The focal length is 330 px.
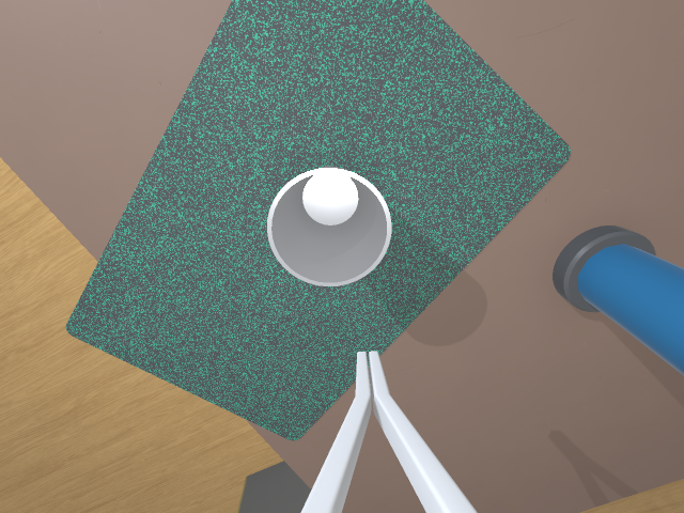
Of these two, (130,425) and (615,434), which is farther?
(130,425)

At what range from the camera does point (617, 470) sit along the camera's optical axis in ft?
1.566

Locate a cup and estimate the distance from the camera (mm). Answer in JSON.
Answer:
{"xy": [329, 227], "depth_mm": 313}

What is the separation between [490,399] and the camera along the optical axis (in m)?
0.417

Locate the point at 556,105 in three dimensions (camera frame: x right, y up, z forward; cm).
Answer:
(18.5, 13.0, 28.5)

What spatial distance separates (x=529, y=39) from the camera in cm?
26.6

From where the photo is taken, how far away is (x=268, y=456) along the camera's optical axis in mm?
1693

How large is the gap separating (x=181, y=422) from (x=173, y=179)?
1.668 metres

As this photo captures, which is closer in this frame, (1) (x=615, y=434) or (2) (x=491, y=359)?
(2) (x=491, y=359)

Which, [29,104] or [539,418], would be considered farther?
[539,418]

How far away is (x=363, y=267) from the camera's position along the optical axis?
0.235 meters

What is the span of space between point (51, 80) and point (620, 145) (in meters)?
0.490

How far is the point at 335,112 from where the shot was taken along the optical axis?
282mm

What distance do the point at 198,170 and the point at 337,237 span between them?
0.456 ft

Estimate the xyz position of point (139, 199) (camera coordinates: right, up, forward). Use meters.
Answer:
(-0.187, 0.053, 0.306)

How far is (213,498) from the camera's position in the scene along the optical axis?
1810 mm

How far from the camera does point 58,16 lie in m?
0.252

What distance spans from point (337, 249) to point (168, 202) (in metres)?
0.167
